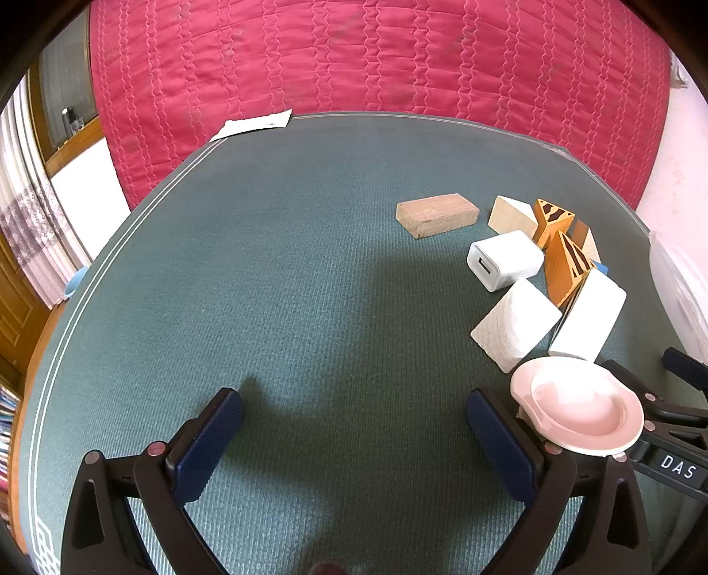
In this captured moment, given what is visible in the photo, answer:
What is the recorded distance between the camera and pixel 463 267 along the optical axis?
6.24 inches

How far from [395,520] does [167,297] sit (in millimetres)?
174

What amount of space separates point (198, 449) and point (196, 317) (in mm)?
89

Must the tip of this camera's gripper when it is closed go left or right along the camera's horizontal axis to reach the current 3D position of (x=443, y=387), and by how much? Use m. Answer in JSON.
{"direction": "right", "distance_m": 0.039}

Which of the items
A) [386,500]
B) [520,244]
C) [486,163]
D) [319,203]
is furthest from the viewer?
[486,163]

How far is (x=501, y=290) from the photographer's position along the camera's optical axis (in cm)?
14.5

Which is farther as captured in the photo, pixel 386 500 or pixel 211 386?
pixel 211 386

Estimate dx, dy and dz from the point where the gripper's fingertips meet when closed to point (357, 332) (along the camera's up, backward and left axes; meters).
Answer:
(0.023, 0.000, -0.001)

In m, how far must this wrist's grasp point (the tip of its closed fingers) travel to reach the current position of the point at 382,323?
0.030

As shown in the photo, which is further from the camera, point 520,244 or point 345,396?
point 520,244

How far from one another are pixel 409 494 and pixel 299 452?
0.152 ft

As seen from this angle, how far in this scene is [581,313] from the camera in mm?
104

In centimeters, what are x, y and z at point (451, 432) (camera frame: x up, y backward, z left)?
(-5.2, -9.9, -4.0)

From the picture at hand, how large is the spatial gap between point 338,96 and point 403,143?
0.261 m

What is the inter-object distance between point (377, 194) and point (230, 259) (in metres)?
0.126

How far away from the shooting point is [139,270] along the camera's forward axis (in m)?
0.164

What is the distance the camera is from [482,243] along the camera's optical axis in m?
0.139

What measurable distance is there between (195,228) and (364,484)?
217mm

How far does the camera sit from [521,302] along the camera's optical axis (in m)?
0.106

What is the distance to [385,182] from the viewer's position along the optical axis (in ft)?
0.730

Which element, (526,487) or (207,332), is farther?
(207,332)

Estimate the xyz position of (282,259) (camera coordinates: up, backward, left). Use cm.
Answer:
(2.9, -16.3, 4.5)

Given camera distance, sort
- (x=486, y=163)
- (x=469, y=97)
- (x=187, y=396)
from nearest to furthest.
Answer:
(x=187, y=396), (x=486, y=163), (x=469, y=97)

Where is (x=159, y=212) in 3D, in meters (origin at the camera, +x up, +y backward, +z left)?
(0.099, -0.218, 0.204)

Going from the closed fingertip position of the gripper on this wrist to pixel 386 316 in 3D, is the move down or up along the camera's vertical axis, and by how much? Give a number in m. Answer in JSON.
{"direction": "up", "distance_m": 0.030}

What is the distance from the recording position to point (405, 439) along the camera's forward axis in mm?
99

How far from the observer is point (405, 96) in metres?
0.400
